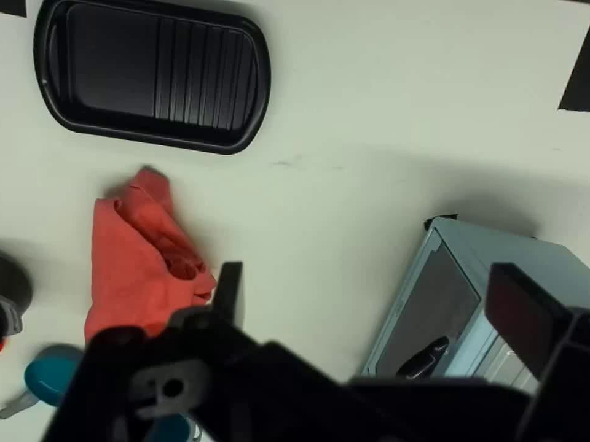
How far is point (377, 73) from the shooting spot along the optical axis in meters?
0.53

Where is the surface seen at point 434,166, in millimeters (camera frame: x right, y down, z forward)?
(176, -70, 581)

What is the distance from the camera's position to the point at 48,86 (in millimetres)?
493

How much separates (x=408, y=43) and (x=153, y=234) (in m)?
0.38

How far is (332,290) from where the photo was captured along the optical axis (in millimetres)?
666

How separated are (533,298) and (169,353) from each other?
4.07 inches

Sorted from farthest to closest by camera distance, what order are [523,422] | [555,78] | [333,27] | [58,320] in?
[58,320], [555,78], [333,27], [523,422]

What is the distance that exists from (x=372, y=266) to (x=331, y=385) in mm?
572

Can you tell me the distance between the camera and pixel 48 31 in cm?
47.1

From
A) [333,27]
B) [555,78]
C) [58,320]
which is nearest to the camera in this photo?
[333,27]

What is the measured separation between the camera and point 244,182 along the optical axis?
58.1cm

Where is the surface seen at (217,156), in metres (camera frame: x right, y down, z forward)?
(-0.097, -0.082, 0.563)

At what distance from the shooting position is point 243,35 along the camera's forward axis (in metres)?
0.49

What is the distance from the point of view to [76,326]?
0.68m

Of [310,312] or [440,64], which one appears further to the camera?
[310,312]

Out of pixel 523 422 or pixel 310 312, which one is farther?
pixel 310 312

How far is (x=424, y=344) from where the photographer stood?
527mm

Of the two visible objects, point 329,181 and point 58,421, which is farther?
point 329,181

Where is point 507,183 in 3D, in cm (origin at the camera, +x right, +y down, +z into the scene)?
(27.4, -4.8, 59.6)

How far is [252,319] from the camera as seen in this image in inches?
26.96

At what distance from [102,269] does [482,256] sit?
0.45 metres

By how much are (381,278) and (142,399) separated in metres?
0.57

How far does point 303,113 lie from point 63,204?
33.8cm
